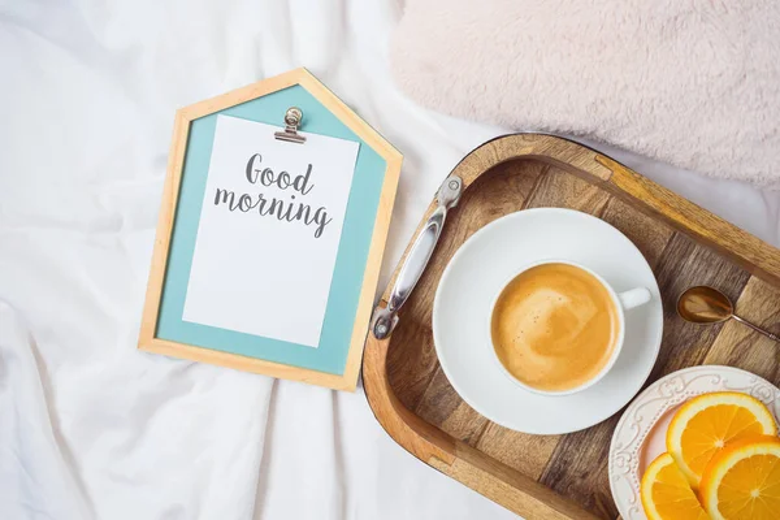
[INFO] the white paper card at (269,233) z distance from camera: 721mm
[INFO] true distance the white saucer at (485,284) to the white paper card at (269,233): 161mm
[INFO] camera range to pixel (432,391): 714mm
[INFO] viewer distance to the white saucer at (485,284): 685mm
